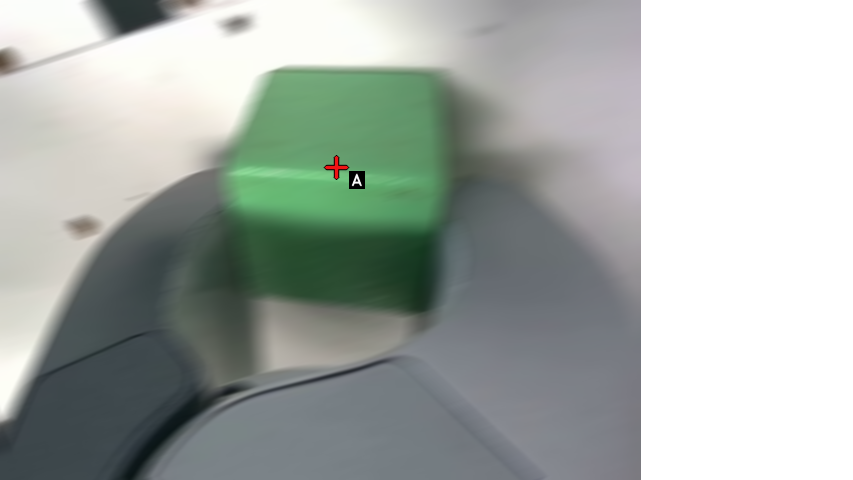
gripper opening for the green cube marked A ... 4.0 cm
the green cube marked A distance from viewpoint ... 9.1 cm
